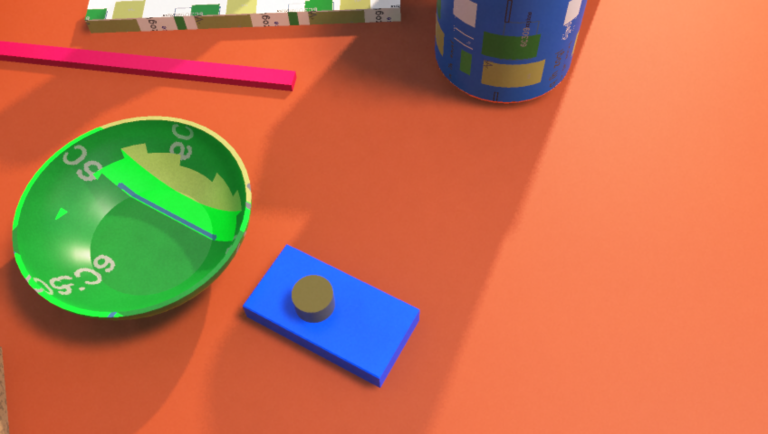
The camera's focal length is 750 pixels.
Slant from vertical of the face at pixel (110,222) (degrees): 90
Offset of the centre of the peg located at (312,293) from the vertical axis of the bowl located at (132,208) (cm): 7.7
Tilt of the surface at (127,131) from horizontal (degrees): 73
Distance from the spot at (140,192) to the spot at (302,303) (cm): 9.8
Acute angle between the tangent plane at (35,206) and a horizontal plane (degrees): 67
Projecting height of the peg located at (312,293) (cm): 1.0
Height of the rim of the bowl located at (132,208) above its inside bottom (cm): 2.5
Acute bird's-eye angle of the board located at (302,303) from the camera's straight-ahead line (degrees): 58
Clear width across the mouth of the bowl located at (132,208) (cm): 8.8
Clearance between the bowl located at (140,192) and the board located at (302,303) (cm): 1.4
